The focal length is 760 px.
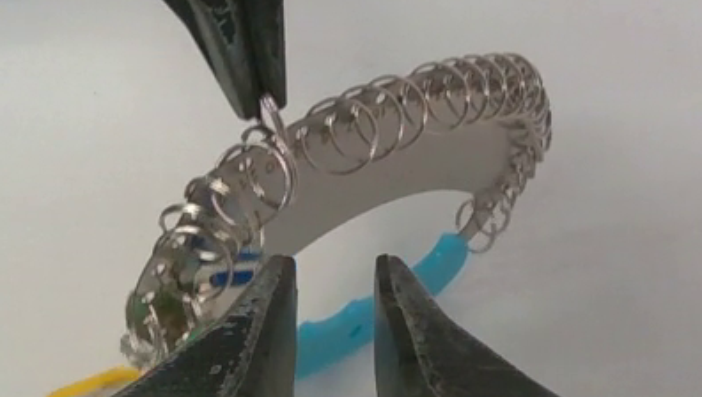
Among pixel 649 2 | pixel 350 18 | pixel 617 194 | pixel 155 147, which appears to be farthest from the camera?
pixel 649 2

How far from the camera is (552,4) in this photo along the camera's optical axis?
504 mm

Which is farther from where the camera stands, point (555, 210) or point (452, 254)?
point (555, 210)

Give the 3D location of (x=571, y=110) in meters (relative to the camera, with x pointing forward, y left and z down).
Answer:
(0.430, -0.125, -0.050)

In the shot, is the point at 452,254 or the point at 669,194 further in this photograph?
the point at 669,194

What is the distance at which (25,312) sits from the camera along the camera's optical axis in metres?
0.294

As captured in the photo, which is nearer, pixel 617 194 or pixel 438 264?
pixel 438 264

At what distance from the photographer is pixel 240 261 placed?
200 millimetres

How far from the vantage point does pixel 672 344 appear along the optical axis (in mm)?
329

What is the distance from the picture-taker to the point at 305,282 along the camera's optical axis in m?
0.325

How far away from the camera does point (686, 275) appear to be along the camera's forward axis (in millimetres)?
359

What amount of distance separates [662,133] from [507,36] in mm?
109

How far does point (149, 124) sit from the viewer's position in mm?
375

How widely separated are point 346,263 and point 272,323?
22.7 centimetres

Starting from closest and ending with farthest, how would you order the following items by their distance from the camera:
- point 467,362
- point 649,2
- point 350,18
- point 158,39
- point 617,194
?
point 467,362
point 617,194
point 158,39
point 350,18
point 649,2

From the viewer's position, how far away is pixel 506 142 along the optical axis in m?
0.234

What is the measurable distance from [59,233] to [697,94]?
1.207 feet

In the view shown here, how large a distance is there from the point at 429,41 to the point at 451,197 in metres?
0.127

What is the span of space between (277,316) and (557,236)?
27.3 cm

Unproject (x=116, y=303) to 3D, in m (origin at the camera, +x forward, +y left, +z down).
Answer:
(0.302, 0.093, 0.042)

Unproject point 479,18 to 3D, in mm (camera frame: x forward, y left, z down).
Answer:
(481, -81, -114)

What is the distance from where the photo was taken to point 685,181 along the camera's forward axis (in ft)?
1.323

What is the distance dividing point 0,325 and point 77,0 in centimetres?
21.9
